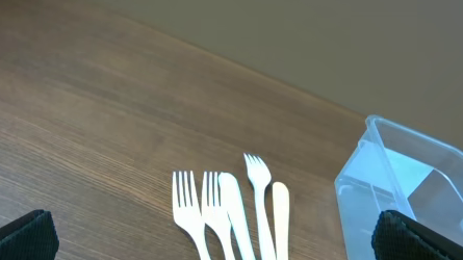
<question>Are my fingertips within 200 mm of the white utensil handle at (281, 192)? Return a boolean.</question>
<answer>False</answer>
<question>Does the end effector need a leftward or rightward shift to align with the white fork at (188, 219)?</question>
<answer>Left</answer>
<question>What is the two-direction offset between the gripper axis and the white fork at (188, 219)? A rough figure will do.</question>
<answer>Left 26 mm, then down 153 mm</answer>
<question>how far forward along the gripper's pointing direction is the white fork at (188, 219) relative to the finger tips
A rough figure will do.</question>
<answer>Approx. 157 mm</answer>
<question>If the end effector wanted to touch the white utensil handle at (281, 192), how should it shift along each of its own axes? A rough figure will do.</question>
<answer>Right 69 mm, then down 174 mm, then forward 219 mm</answer>
